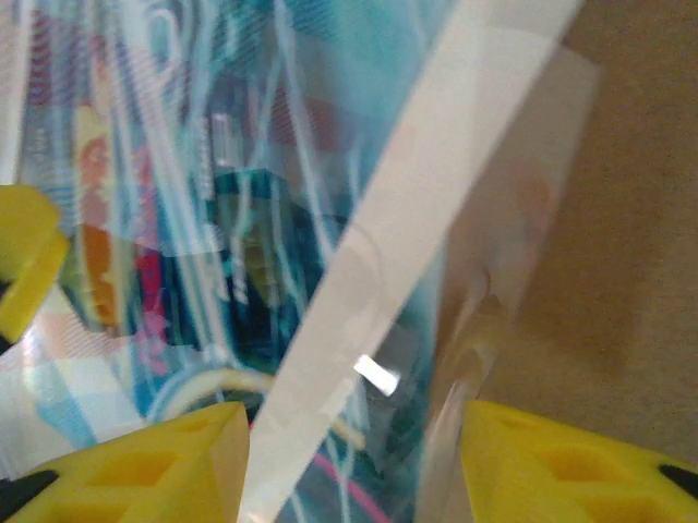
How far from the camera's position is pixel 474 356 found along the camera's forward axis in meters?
0.099

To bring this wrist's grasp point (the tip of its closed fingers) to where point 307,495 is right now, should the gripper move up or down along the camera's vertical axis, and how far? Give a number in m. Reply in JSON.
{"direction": "down", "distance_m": 0.039}

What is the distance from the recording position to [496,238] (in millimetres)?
94

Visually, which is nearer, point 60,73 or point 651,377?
point 651,377

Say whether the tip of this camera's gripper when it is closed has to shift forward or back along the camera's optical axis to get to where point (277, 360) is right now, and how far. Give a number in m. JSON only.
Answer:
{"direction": "forward", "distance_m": 0.047}

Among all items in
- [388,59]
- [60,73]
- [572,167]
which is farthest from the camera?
[60,73]

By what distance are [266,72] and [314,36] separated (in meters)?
0.020

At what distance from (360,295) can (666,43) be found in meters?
0.082

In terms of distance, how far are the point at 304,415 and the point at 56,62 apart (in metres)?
0.228

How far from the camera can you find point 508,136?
9.0 centimetres

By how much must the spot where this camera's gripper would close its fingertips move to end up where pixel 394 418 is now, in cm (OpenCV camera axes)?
(1.2, 0.7, 2.1)

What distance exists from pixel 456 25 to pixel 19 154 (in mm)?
291

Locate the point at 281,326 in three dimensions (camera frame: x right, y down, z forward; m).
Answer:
(-0.020, 0.020, 0.137)

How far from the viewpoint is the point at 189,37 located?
155 millimetres

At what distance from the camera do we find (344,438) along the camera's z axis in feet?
0.409

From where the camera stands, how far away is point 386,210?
0.110 metres

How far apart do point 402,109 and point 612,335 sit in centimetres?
6.7

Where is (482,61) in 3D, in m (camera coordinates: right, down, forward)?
(0.030, -0.043, 0.091)

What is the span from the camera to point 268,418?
0.142 metres

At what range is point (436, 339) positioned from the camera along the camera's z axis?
0.105 metres

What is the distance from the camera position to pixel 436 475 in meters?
0.108

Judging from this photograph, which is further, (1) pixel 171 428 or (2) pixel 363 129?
(2) pixel 363 129

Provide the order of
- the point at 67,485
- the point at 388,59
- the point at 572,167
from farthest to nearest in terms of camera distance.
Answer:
the point at 388,59, the point at 572,167, the point at 67,485

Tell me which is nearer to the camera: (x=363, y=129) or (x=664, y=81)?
(x=664, y=81)

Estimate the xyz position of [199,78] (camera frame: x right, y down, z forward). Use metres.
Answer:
(-0.052, -0.066, 0.153)

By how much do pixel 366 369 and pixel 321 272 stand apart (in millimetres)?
30

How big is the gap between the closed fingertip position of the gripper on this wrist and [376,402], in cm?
2.6
